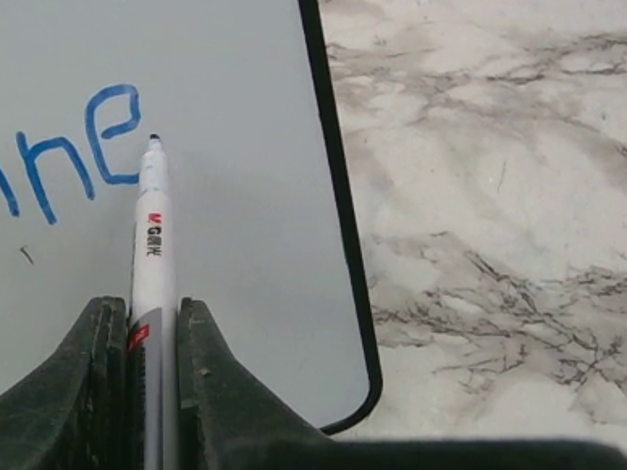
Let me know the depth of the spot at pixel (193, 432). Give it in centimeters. 8.0 centimeters.
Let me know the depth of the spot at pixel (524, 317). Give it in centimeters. 35.5 centimeters.
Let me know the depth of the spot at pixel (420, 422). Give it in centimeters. 33.1 centimeters.
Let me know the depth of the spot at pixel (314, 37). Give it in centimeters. 20.6 centimeters.
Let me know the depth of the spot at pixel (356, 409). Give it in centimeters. 28.8 centimeters.
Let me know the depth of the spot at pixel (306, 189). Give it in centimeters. 22.6 centimeters.
